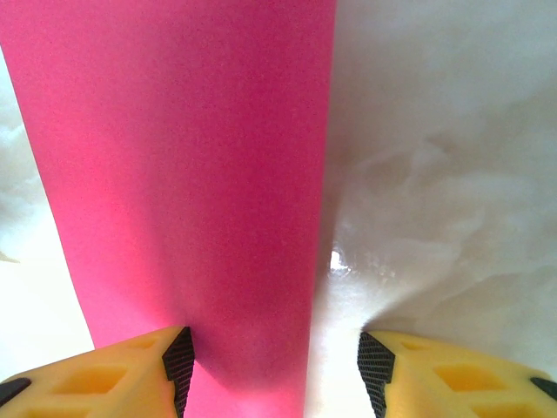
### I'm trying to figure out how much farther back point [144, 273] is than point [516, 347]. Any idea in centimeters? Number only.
2.5

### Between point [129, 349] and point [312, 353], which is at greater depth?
point [312, 353]

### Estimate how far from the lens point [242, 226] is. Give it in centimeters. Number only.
8.3

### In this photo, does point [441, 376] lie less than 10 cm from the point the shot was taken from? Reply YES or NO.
YES

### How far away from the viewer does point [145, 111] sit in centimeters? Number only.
7.9

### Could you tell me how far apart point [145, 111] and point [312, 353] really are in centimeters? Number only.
7.8

